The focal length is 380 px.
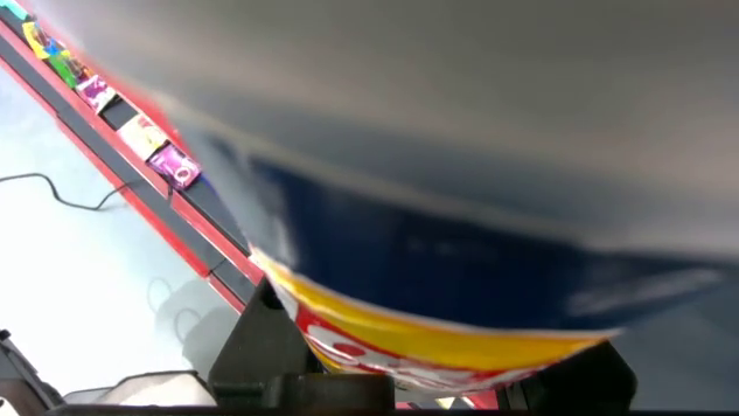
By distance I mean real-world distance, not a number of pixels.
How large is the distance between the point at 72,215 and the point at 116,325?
419 millimetres

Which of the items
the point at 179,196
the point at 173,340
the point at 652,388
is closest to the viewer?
the point at 652,388

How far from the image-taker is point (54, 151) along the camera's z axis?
4.422 ft

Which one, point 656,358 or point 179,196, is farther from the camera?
point 179,196

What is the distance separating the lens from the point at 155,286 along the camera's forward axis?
1.153 meters

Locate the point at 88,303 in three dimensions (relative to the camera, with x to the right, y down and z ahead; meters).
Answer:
(-0.843, 0.285, 1.134)

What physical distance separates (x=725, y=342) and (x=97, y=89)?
43.42 inches

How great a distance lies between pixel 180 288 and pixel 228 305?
0.531 ft

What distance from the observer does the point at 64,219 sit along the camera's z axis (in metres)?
1.243

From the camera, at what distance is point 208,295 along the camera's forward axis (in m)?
1.142

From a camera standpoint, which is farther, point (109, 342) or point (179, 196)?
point (109, 342)

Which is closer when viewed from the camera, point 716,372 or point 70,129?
point 716,372

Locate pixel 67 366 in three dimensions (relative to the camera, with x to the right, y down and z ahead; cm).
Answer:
(-85.2, 44.6, 106.6)

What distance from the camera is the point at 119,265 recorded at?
1180 millimetres

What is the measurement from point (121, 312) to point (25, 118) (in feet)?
2.895

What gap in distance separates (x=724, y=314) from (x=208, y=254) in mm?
1101

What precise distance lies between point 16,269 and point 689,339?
1.596 m

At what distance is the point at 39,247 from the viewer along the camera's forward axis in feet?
3.943

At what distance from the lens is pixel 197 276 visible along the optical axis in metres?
1.161

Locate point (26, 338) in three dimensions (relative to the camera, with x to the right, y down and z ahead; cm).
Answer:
(-100.5, 38.1, 111.0)

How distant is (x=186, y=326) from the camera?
1106 mm

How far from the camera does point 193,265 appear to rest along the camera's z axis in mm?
1138

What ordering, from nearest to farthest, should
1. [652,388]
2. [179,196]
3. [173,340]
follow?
[652,388]
[179,196]
[173,340]
